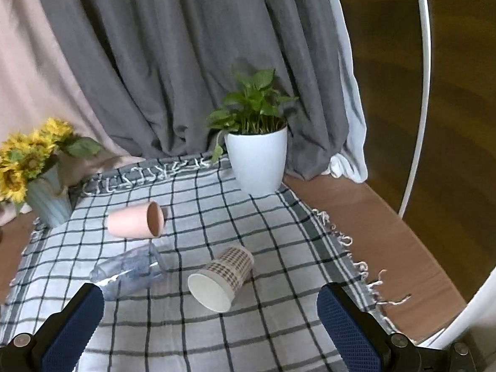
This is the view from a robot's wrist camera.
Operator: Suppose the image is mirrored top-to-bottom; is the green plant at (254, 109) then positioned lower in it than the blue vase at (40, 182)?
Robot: yes
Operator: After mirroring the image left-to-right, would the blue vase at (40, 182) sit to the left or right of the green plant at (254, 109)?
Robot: right
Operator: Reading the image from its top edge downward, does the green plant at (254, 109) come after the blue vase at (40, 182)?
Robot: no
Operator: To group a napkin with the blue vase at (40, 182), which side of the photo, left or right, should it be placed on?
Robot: left
